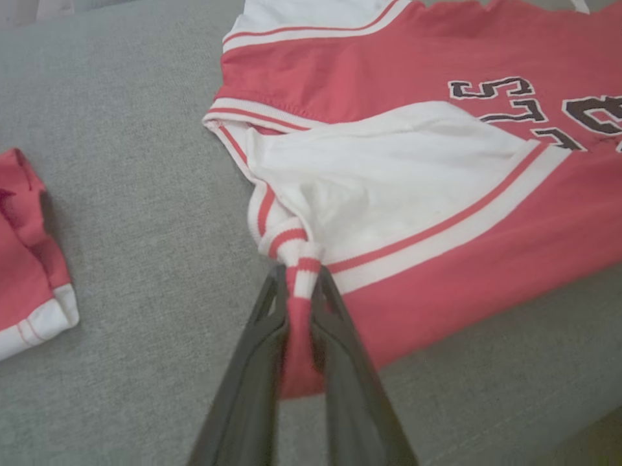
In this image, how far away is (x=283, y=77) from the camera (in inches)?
8.55

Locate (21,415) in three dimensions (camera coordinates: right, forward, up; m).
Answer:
(-0.123, 0.121, -0.078)

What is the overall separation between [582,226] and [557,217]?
0.010m

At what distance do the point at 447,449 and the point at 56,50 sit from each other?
0.394m

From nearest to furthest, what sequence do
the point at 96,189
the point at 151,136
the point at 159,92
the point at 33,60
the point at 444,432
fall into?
the point at 444,432
the point at 96,189
the point at 151,136
the point at 159,92
the point at 33,60

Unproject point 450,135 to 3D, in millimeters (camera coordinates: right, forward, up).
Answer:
(77, 180, 54)

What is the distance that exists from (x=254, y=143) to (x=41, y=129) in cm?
14.4

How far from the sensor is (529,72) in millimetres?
237

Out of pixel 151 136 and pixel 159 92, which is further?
pixel 159 92

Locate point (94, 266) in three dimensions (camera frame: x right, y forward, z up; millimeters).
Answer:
(-108, 151, -17)

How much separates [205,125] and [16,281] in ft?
0.432

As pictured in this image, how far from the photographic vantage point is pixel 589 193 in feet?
0.533

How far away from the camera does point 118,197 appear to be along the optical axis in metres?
0.171

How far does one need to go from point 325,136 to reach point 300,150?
0.018 m

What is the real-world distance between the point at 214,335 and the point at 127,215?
0.081 meters

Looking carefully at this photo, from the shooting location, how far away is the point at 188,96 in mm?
219

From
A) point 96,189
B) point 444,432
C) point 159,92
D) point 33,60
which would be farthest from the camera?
point 33,60

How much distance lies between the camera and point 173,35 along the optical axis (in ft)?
0.868

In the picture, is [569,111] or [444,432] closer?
[444,432]

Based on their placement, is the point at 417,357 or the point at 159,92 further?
the point at 159,92

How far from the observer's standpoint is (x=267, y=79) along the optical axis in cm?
21.7

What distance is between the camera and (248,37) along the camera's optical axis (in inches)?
9.17

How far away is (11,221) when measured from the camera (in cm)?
13.9
